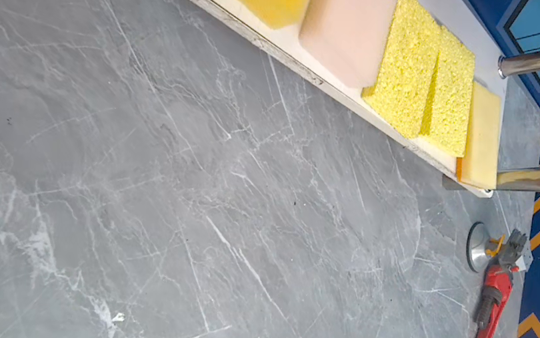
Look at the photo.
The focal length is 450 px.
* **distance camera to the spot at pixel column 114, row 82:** 35 cm
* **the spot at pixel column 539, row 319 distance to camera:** 78 cm
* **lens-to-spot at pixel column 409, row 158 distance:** 56 cm
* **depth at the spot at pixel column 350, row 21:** 36 cm
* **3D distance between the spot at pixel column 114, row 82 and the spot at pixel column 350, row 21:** 18 cm
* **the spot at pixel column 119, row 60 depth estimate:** 36 cm
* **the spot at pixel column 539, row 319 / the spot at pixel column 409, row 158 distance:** 51 cm
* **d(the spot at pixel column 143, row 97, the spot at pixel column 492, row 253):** 53 cm
